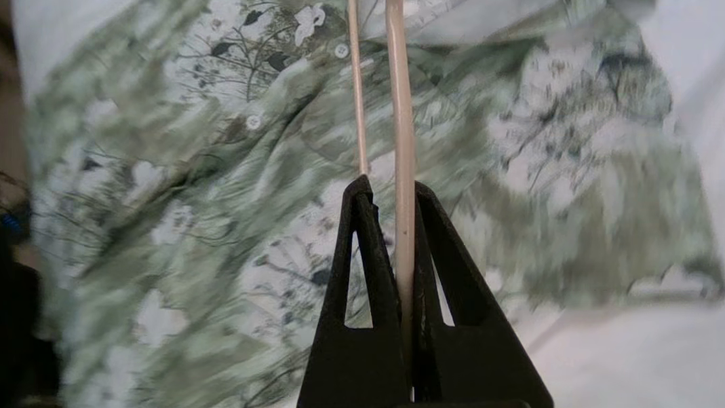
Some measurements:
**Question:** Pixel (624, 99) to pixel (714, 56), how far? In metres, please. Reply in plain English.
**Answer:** The real-world distance between pixel (624, 99) and pixel (714, 56) is approximately 0.078 meters.

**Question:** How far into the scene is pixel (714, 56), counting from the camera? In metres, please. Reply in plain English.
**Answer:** The estimated depth of pixel (714, 56) from the camera is 0.311 meters.

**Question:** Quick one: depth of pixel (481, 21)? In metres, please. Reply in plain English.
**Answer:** Looking through the camera, pixel (481, 21) is about 0.351 meters away.

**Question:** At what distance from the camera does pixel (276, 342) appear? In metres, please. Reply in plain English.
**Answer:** In this image, the depth of pixel (276, 342) is roughly 0.315 meters.

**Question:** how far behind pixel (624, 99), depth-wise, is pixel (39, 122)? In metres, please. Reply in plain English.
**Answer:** Pixel (39, 122) is farther from the camera than pixel (624, 99) by 0.185 meters.

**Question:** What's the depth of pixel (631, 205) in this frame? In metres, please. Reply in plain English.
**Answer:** Pixel (631, 205) sits 0.279 meters from the camera.

